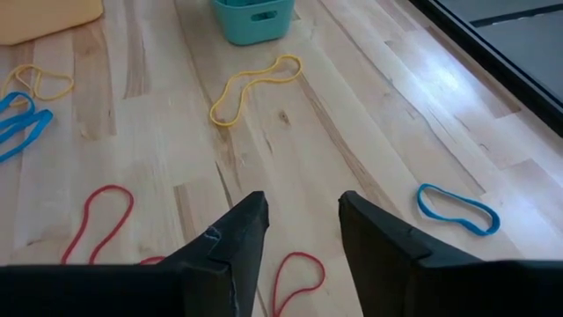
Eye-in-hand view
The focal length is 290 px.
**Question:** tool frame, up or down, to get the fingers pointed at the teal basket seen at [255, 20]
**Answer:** Up

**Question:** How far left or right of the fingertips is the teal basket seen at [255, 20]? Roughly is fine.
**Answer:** Left by 4 cm

